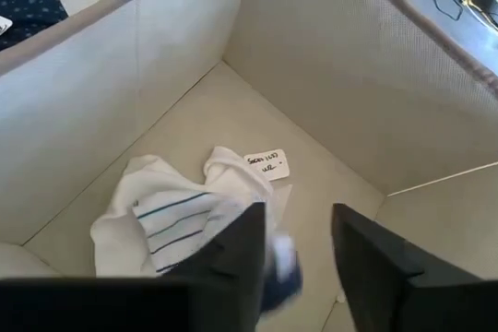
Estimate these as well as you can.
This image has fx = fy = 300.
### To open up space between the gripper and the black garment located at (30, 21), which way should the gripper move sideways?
right

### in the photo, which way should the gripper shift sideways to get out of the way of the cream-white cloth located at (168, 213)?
right

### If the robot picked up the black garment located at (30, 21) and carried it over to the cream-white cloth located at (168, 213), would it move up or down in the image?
down

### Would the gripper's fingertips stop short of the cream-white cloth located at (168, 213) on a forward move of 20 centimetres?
no

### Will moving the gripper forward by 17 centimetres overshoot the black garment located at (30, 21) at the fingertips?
no

